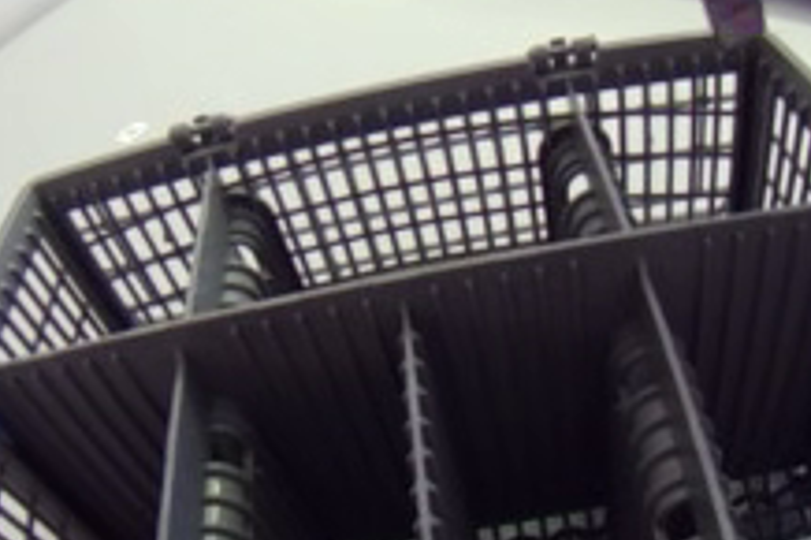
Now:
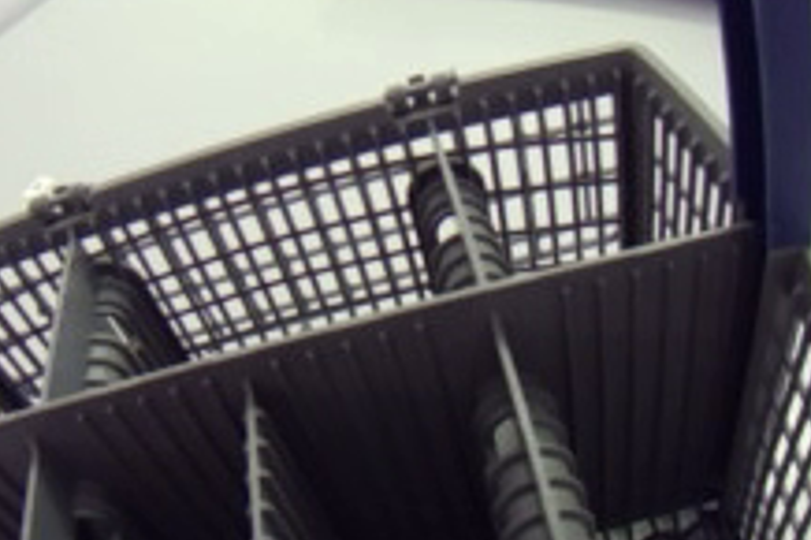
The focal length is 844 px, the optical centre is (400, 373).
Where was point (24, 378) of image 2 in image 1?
[139, 304]
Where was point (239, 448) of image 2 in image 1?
[392, 368]
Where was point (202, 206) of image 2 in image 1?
[342, 146]
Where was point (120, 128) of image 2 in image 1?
[217, 79]
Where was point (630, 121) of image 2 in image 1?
[751, 99]
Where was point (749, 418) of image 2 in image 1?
out of view
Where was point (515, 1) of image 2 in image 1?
out of view
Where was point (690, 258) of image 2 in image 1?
out of view
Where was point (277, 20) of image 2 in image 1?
out of view
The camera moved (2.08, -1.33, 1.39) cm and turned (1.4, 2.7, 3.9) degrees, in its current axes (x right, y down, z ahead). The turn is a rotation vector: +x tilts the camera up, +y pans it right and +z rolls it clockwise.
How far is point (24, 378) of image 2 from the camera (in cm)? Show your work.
Same point in image 1: (139, 304)
Lens distortion: too large to triangulate
Estimated depth ≈ 24.3 cm
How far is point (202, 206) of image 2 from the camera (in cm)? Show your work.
Same point in image 1: (342, 146)
Lens distortion: small
With the camera's turn undone = (342, 146) rotated by (-1.4, -2.7, -3.9) degrees = (288, 173)
Shift in x = 288 - 202 = 86 px
Pixels from centre = 288 - 400 = -112 px
Depth = (focal length * move right - pixels from centre * move ahead) / shift = (844 * 2.08 - (-112) * 1.39) / 86 = (1755.52 - (-155.68)) / 86 = 1911.2 / 86 = 22.2 cm
